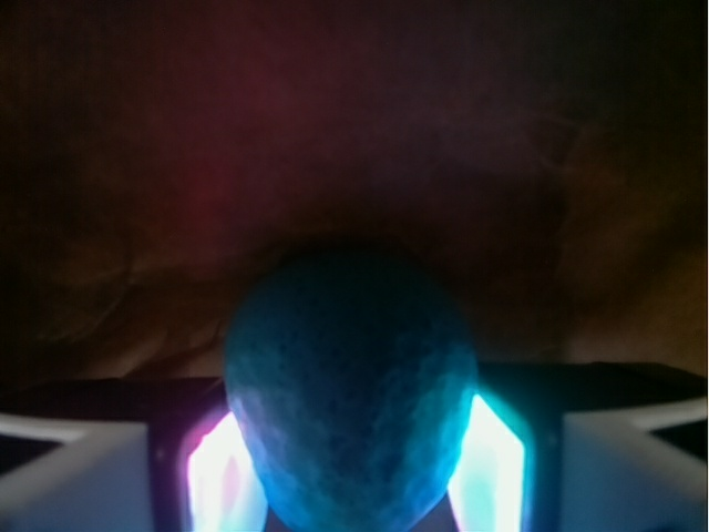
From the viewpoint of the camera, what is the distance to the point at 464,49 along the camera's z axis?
6.0 centimetres

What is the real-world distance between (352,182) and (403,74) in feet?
0.067

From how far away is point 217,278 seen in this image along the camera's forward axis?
7.5cm

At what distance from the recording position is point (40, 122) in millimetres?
62

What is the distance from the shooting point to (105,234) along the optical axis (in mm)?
71

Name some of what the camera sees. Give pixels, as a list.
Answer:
- blue ball [349,400]

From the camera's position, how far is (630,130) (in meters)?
0.067

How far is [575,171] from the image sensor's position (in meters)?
0.070

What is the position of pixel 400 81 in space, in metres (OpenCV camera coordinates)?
(0.011, -0.033, 0.062)

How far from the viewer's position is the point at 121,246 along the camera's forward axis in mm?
72

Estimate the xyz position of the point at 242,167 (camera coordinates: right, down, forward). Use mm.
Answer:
(-18, -19, 68)

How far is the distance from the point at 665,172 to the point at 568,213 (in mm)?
23

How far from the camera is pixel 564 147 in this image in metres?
0.068

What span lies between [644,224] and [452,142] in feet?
0.154

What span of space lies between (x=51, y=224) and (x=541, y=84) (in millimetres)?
97
